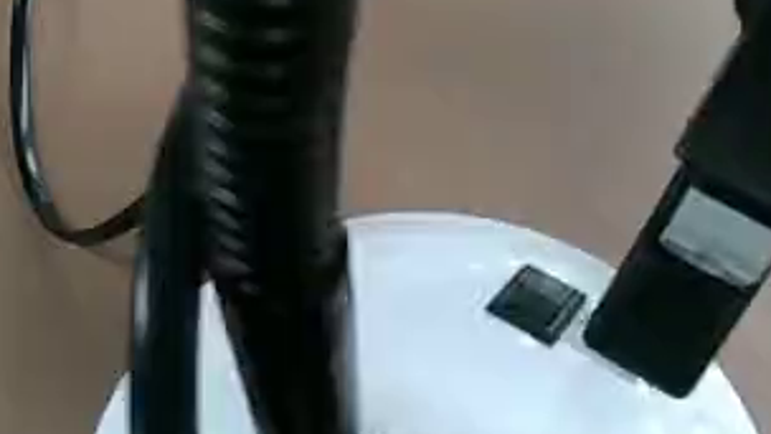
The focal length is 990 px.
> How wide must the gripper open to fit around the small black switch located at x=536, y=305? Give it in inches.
0.7 inches, roughly.
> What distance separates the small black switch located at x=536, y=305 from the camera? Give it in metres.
It's 0.227 metres away.
